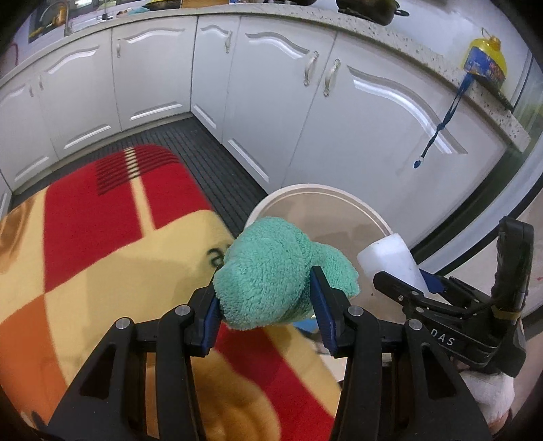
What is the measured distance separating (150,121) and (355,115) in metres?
1.169

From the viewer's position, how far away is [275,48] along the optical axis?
475 mm

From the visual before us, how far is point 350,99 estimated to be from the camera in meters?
0.401

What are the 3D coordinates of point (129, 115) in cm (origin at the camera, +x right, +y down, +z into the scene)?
(-81.1, -61.8, 89.9)

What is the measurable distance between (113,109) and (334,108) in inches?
44.73

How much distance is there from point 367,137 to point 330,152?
0.125 metres

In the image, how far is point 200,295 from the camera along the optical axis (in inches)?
3.42

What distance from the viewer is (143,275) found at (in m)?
0.138

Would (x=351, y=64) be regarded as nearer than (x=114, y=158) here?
No

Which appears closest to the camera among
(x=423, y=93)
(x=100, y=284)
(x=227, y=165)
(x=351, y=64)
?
(x=100, y=284)

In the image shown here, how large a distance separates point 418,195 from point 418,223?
67 millimetres

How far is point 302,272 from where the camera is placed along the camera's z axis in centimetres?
10.4

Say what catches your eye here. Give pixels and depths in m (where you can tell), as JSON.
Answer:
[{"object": "blue cord", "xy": [443, 123]}, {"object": "dark ribbed mat", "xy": [210, 156], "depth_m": 0.994}, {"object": "foam block", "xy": [390, 258], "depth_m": 0.180}, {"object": "cream bin", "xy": [318, 193], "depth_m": 0.347}, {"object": "fluffy green cloth", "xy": [272, 271], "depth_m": 0.090}]

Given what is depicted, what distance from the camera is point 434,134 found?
284 millimetres

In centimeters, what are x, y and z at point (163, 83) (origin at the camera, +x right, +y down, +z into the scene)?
(-60.0, -78.8, 88.4)

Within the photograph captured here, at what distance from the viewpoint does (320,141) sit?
0.533 m

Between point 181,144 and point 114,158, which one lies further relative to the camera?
point 181,144

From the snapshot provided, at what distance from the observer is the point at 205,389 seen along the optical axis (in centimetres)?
10.2
